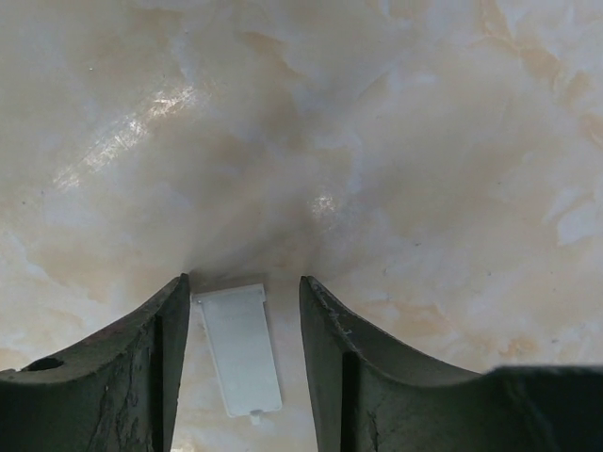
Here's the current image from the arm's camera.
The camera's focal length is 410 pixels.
The real width of the detached white cover plate @ column 233, row 310 is roughly 1 in.
In camera coordinates, the detached white cover plate @ column 233, row 310 has a depth of 6 in.
